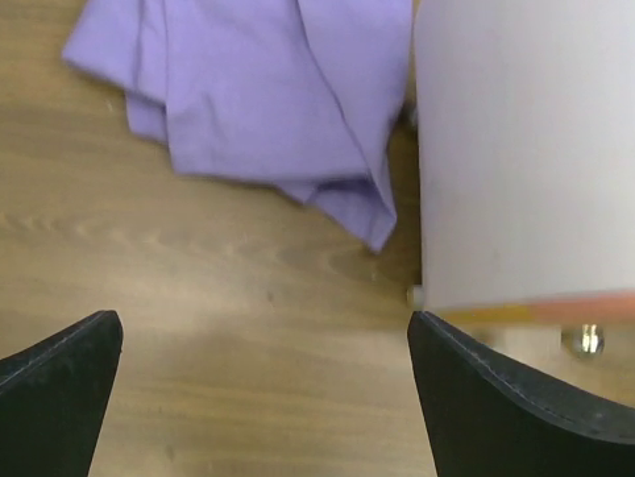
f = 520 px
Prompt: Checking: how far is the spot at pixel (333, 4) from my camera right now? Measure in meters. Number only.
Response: 0.33

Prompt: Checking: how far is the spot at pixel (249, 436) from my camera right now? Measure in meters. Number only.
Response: 0.32

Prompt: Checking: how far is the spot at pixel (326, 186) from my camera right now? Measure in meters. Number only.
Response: 0.35

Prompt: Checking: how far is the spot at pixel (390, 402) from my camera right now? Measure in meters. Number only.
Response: 0.34

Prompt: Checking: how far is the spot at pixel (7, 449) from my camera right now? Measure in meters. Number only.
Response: 0.08

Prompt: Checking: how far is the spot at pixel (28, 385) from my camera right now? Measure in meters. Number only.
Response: 0.09

